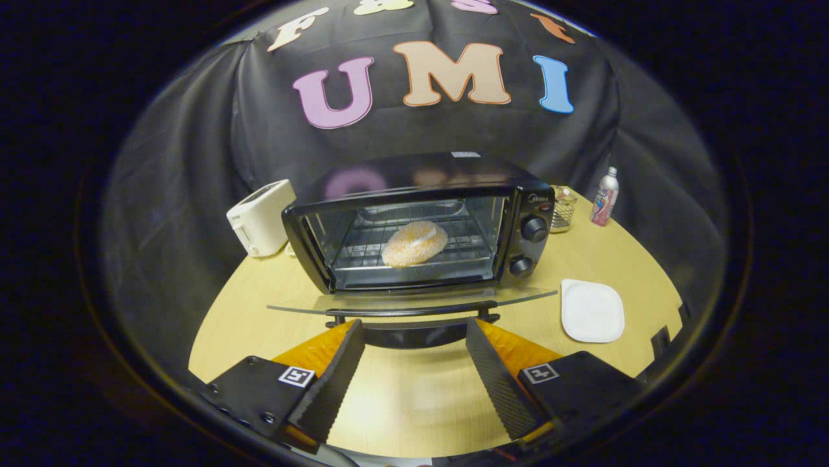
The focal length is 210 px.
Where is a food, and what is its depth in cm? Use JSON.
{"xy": [418, 240], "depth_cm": 26.9}
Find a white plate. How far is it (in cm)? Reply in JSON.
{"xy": [591, 300], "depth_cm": 26.4}
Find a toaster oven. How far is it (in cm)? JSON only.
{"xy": [462, 190], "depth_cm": 21.7}
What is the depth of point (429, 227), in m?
0.28
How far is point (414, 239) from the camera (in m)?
0.27
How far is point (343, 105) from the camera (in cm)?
51.6
